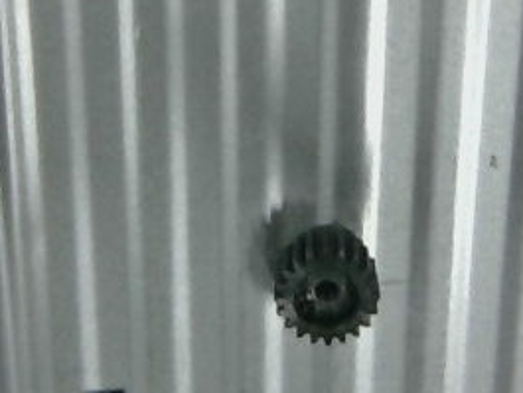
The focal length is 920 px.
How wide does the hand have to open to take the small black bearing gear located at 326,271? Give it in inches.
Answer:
0.8 in
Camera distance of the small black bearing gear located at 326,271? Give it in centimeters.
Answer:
18.5 cm
